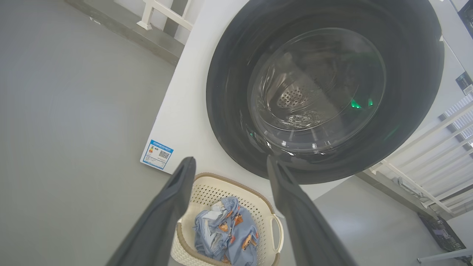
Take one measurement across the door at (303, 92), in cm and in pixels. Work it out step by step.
Real size ≈ 47.0 cm
Edge pixels: (206, 92), (436, 92)
Size in the image = 436 - 206 = 230 px
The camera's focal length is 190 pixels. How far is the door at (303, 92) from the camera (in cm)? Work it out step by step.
Distance from the camera = focal length * real size / size in the image = 190 * 47.0 / 230 = 38.8 cm
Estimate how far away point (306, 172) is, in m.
0.507
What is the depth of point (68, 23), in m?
0.852
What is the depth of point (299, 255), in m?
0.065
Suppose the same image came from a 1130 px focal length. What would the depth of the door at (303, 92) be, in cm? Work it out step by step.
Distance from the camera = focal length * real size / size in the image = 1130 * 47.0 / 230 = 230.9 cm
